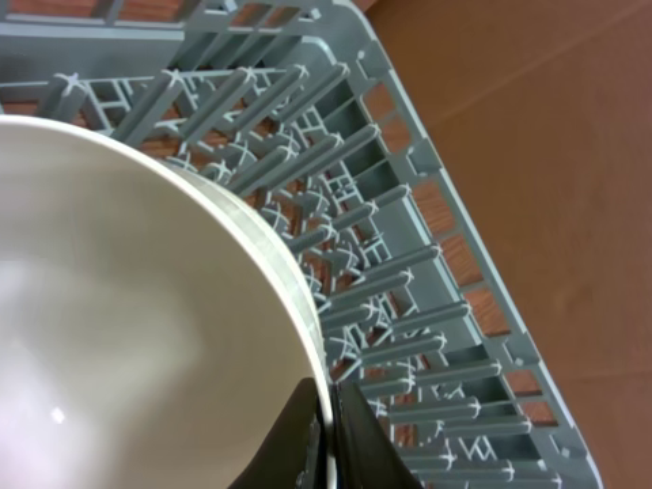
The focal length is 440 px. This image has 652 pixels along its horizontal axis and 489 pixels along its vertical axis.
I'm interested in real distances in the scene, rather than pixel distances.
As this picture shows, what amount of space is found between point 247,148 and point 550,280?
39.9cm

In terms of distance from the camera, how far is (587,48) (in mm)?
453

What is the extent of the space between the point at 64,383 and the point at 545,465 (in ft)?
1.370

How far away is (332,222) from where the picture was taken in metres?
0.378

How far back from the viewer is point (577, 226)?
500 mm

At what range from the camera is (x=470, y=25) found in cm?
52.0

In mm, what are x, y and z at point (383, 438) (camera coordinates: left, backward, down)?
(-9, -68, 30)

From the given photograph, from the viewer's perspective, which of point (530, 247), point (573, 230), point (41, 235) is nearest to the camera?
point (41, 235)

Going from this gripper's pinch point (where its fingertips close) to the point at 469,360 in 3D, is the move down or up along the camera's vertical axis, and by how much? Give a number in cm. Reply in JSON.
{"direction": "down", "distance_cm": 7.3}

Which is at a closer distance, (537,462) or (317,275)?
(317,275)

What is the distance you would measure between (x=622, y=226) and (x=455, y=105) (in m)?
0.237

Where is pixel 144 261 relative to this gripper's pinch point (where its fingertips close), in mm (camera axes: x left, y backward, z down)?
(52, -32, -29)

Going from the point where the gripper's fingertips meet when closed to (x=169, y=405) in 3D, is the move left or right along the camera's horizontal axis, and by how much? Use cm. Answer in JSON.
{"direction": "left", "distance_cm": 4.8}

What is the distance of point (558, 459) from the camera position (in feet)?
1.286

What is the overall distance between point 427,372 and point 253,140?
0.248m

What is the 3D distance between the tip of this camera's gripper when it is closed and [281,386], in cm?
2.9

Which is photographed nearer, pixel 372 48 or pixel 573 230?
pixel 372 48

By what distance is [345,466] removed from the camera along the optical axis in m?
0.062

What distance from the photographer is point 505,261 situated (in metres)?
0.561

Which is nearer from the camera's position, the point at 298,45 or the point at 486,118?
the point at 298,45

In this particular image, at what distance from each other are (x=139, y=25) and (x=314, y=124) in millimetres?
192

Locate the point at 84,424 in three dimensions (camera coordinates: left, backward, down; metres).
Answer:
(0.073, -0.132, 0.054)

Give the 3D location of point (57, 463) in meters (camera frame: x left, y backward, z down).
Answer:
(0.077, -0.126, 0.063)

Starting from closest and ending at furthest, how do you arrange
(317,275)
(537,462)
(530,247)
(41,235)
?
(41,235) → (317,275) → (537,462) → (530,247)

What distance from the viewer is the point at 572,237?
1.659ft

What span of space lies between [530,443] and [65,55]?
466mm

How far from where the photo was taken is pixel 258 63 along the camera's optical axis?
377 mm
